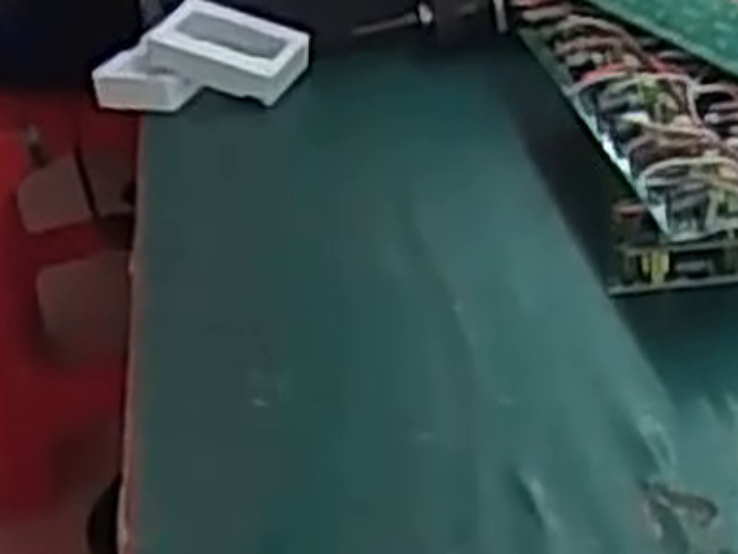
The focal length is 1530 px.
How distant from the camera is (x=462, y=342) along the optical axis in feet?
1.64

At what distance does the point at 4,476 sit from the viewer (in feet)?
5.42

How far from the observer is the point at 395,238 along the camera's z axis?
0.56 meters

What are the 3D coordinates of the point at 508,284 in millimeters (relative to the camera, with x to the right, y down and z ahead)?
(48, 3, 523)

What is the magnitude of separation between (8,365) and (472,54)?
1.06m

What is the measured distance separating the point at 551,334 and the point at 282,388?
0.281 ft

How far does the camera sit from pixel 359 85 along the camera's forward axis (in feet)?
2.33

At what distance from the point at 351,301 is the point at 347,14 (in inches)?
9.63

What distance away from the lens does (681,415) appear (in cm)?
44.7

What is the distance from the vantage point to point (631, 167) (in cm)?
51.6

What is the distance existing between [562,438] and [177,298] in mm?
169

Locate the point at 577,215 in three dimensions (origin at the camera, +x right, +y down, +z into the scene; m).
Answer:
(0.076, -0.022, 0.554)

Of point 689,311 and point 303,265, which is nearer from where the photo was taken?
point 689,311

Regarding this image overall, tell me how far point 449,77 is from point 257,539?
0.32 meters

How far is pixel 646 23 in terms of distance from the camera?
1.863ft

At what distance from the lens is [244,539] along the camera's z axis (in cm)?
43.8

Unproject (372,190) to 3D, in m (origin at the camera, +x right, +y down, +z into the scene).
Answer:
(0.002, -0.034, 0.611)

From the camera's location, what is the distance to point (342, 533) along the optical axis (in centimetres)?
43.1

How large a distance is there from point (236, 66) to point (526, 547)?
351 millimetres
